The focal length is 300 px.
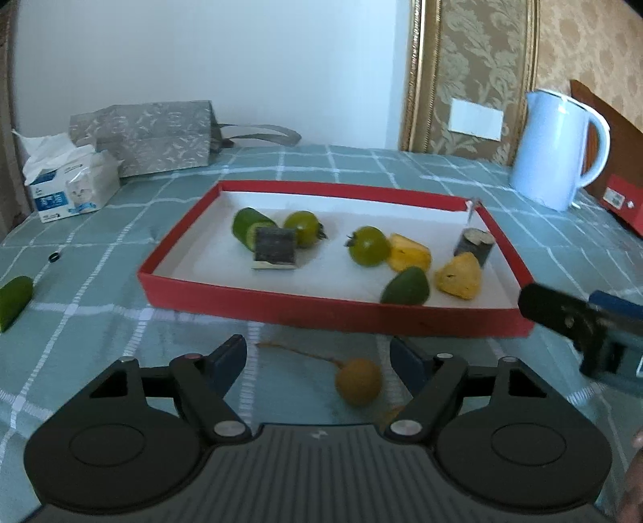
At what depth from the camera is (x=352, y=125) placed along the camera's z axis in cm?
72.8

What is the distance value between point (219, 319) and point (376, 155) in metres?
0.484

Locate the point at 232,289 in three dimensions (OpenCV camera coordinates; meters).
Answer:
(-0.056, 0.014, 0.188)

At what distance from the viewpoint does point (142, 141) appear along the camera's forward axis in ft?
1.368

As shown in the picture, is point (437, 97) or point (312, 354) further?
point (437, 97)

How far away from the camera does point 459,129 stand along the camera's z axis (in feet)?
2.173

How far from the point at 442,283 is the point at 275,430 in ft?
0.688

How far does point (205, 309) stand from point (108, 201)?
323 millimetres

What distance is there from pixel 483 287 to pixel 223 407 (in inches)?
10.02

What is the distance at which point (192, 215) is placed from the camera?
0.279 m

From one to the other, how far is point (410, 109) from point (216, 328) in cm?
65.8

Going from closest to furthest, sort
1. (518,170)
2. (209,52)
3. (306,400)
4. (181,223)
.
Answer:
(306,400) < (181,223) < (518,170) < (209,52)

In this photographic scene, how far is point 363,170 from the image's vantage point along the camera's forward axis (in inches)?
19.03

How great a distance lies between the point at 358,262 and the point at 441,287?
0.247 ft

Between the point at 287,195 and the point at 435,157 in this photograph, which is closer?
the point at 287,195

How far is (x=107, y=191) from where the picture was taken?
367 mm

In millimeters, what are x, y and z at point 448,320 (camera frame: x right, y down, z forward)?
(87, 35, 188)

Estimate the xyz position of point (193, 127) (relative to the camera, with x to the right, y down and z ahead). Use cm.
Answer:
(-21.0, -23.5, 43.3)

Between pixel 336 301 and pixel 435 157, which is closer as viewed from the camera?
pixel 336 301

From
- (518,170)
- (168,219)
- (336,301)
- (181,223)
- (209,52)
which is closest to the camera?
(336,301)

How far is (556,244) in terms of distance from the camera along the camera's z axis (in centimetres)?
33.6

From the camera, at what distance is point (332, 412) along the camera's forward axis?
15.7cm

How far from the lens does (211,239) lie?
0.948 ft
